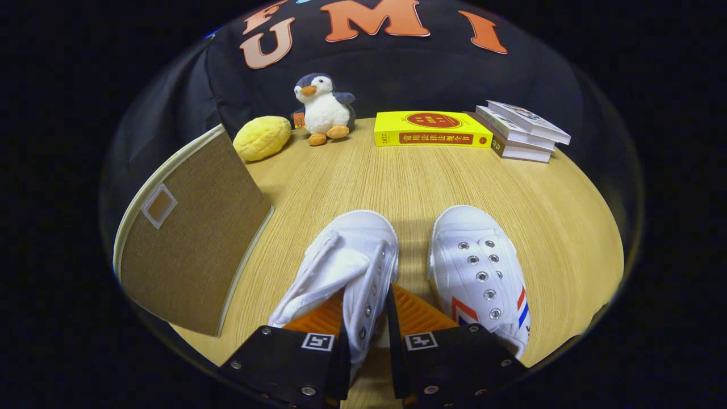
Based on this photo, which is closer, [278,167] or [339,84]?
[278,167]

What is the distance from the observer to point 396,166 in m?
0.307

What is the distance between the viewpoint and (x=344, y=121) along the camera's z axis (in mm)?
394

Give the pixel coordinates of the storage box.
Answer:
(187, 239)

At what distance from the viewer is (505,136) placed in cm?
29.0

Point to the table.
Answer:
(408, 176)

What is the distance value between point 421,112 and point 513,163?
0.897 feet

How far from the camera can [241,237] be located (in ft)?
0.656

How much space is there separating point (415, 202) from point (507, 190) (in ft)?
0.519

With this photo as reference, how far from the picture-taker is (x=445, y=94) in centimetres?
45.7

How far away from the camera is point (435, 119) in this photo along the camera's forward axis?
373 millimetres

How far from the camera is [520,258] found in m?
0.156

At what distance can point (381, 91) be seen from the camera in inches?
19.84

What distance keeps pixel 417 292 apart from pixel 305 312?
0.107 m

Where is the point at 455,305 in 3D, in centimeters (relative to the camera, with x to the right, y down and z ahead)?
(5.9, 7.3, 10.3)

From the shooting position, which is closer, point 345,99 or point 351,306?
point 351,306

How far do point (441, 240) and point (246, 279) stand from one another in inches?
9.02

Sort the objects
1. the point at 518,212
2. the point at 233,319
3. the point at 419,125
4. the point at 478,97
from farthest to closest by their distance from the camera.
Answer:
the point at 478,97
the point at 419,125
the point at 518,212
the point at 233,319

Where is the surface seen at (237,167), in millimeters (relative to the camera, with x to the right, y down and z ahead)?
(-168, -64, 187)
